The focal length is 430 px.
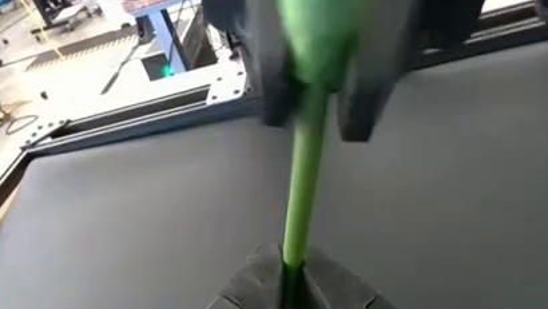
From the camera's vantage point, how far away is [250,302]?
2.74 inches

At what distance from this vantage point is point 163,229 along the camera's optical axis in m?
0.403

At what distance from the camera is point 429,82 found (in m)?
0.483

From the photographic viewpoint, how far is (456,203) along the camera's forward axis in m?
0.333

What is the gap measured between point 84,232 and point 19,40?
5.845 metres

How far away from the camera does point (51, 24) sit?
16.809ft

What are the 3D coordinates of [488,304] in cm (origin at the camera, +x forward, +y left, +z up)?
(26.1, -12.9, -9.0)

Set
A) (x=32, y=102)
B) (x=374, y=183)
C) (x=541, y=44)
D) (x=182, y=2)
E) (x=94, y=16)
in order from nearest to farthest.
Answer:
(x=374, y=183)
(x=541, y=44)
(x=182, y=2)
(x=32, y=102)
(x=94, y=16)

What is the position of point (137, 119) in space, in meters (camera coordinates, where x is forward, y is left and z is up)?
(0.587, 0.188, 0.047)

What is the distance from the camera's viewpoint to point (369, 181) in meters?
0.379

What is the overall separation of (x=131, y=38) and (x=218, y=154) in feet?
14.606

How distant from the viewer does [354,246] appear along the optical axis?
324 millimetres

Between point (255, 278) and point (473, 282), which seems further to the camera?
point (473, 282)

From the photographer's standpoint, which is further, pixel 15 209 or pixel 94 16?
pixel 94 16

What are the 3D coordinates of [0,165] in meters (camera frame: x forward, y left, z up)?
(2.994, 1.967, -0.076)

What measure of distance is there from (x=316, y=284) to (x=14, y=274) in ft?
1.439

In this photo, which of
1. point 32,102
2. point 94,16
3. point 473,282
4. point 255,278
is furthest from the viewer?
point 94,16

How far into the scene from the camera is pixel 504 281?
27.0 centimetres

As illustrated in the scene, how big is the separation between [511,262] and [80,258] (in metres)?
0.361

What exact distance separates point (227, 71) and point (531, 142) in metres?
0.387

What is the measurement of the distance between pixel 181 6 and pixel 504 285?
1566mm

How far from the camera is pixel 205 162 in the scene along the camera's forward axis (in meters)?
0.479

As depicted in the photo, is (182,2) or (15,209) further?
(182,2)
